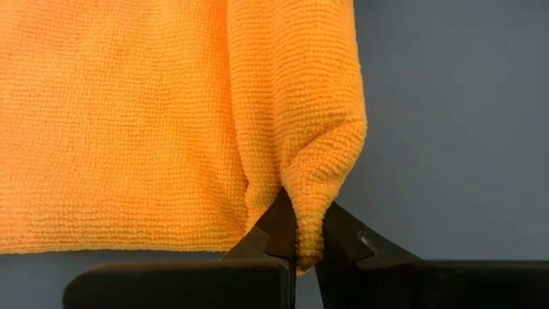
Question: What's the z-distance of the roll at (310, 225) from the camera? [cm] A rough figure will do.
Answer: around 8 cm

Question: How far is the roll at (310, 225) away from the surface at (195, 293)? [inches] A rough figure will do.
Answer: around 2 in

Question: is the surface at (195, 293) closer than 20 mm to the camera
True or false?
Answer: false

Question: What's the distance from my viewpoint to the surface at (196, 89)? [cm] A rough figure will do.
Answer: around 12 cm

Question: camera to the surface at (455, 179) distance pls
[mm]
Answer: around 131 mm

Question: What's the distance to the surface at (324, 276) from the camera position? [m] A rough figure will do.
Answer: around 0.08 m

